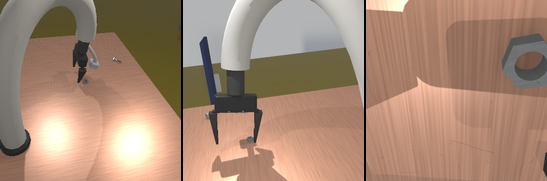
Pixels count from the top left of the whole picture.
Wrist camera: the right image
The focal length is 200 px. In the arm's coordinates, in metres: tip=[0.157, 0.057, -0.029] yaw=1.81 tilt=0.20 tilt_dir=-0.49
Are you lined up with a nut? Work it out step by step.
Nut: pixel (535, 73)
Spot straight below the gripper: (436, 123)
Offset right in the picture ≈ 0.039 m
Offset up in the picture ≈ 0.031 m
Picture right, in the arm's axes = (cos(yaw), sin(yaw)) = (cos(1.81), sin(1.81)) = (-0.237, 0.972)
Picture up, in the arm's axes = (-sin(yaw), cos(yaw)) = (-0.972, -0.237)
Move = offset right × picture right + offset up × picture up = 0.039 × (-0.237, 0.972) + 0.031 × (-0.972, -0.237) = (-0.039, 0.031) m
Target = tip + move = (0.157, 0.057) + (-0.039, 0.031) = (0.118, 0.088) m
Distance to move = √((-0.039)² + 0.031²) = 0.050 m
Lined up (within 0.02 m)? 0.050 ≥ 0.02, so no
